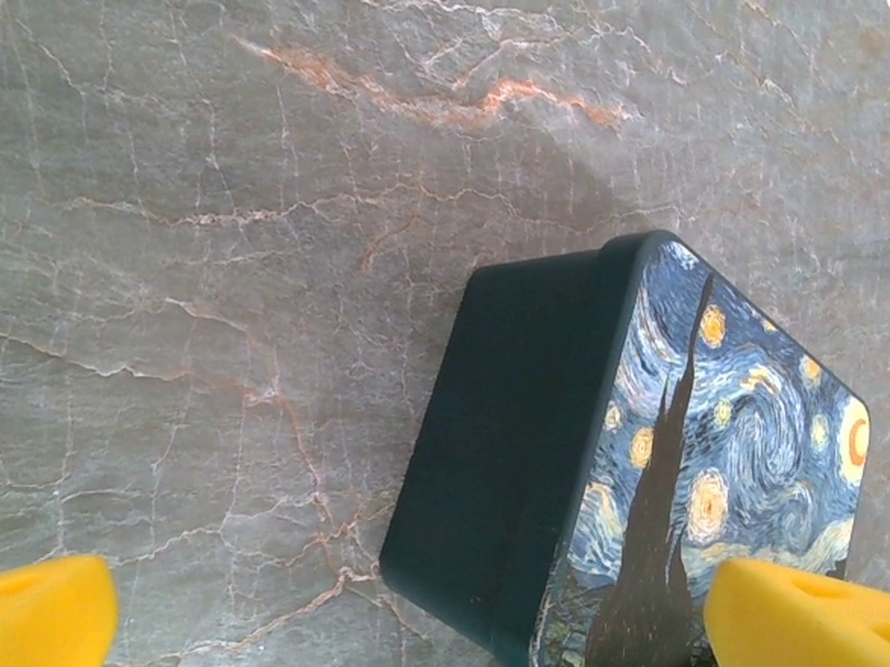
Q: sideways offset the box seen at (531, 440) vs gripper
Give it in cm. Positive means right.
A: 3.4
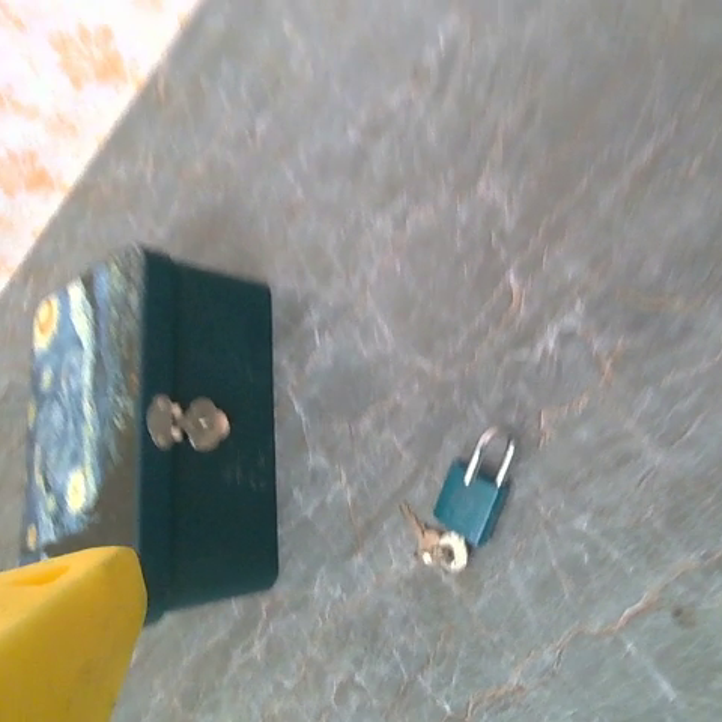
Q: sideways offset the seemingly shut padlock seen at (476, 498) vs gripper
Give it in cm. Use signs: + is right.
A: 1.5
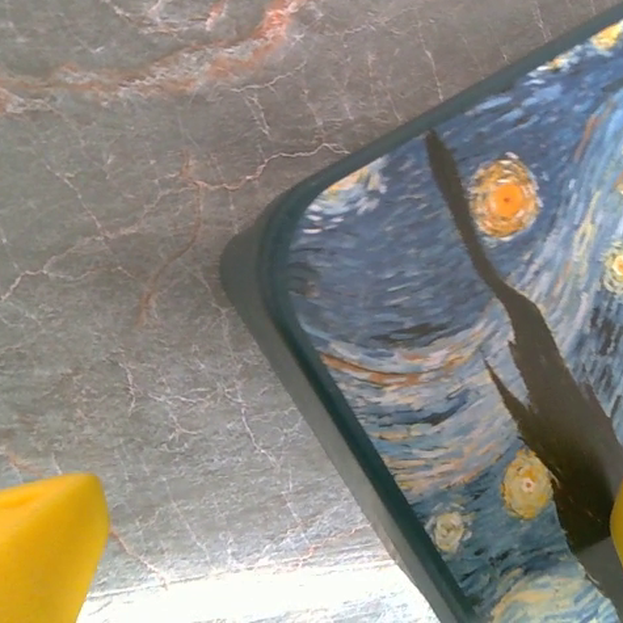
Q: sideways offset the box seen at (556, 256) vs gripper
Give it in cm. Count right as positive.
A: 3.3
